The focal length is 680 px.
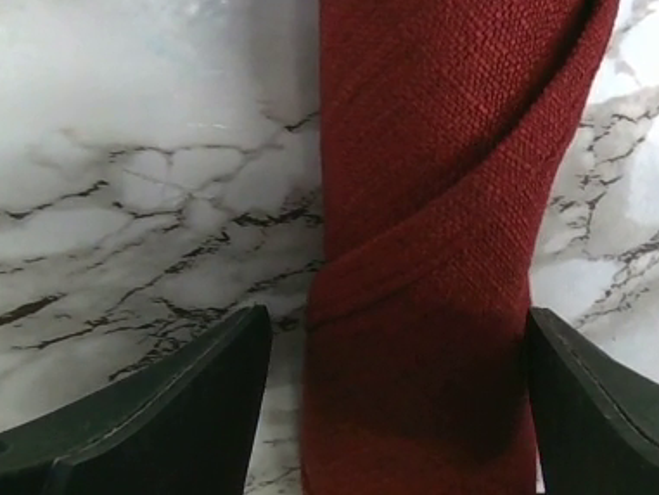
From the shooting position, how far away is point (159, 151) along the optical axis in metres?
0.134

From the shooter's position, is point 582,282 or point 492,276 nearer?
point 492,276

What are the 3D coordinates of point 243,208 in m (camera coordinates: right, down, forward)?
(-0.018, -0.008, 0.146)

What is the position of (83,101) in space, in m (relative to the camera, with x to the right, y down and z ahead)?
(-0.043, -0.026, 0.125)

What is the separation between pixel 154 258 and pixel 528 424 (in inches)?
3.54

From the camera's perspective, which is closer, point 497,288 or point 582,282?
point 497,288

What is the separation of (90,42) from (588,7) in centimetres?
8.7

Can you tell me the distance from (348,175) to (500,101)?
0.107ft

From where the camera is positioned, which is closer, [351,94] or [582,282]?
[351,94]

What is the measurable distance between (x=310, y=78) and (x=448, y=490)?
0.311 feet

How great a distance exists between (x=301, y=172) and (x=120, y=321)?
0.048 meters

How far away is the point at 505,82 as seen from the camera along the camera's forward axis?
113 millimetres

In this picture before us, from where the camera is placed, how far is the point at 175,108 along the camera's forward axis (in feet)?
0.434

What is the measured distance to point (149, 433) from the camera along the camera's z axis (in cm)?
9.1

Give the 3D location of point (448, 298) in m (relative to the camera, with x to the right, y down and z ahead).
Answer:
(0.023, 0.010, 0.130)

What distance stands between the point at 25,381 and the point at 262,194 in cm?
5.8

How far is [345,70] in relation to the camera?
121 millimetres

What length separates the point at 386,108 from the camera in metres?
0.119

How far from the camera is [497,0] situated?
0.107 metres

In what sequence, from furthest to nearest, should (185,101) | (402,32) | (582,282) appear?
(582,282) > (185,101) > (402,32)

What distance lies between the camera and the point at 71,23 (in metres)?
0.120

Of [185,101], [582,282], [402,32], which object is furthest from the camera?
[582,282]

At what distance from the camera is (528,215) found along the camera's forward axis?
4.97 inches
